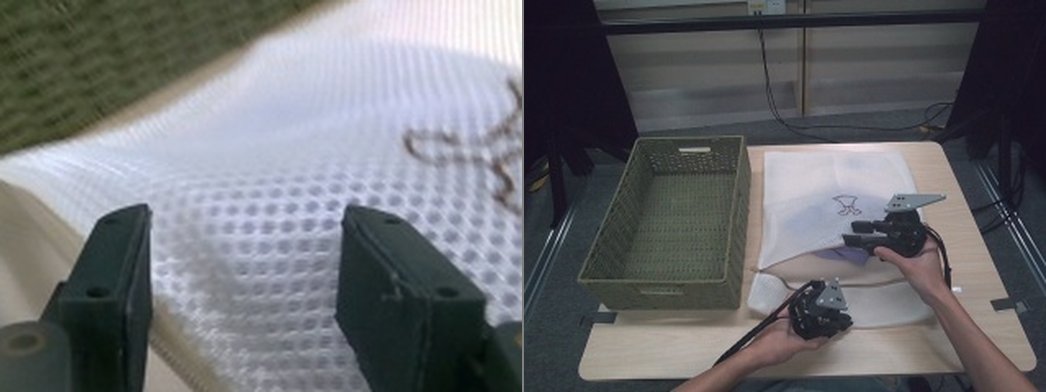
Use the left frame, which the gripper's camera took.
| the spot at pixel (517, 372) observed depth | 6.6 cm |
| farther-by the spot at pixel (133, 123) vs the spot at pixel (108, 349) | 23.9 cm |
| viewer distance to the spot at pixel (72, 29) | 28.2 cm |
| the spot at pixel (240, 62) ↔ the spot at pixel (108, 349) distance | 29.0 cm |
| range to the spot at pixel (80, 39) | 28.7 cm |
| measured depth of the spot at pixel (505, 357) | 6.9 cm |
